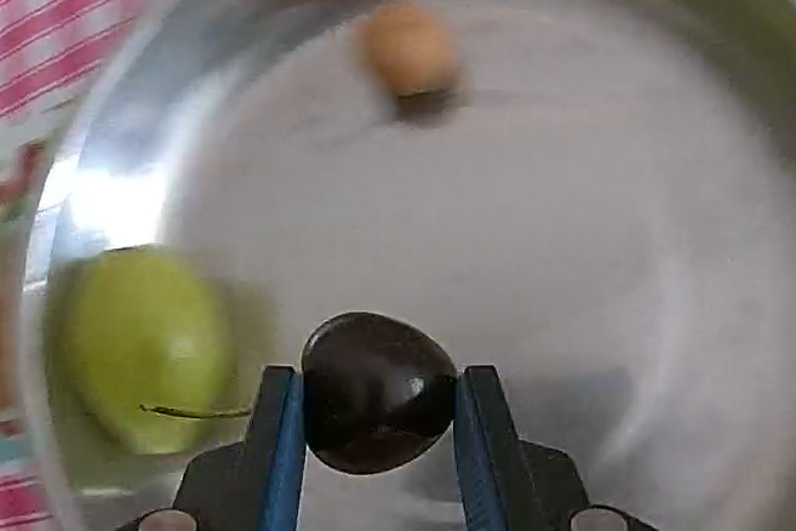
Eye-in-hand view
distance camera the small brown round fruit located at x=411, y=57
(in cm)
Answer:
19cm.
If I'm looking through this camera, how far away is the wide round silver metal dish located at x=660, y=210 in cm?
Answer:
18cm.
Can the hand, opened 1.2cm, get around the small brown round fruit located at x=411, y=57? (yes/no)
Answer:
No.
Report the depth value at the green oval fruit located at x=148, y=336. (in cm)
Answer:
17cm.
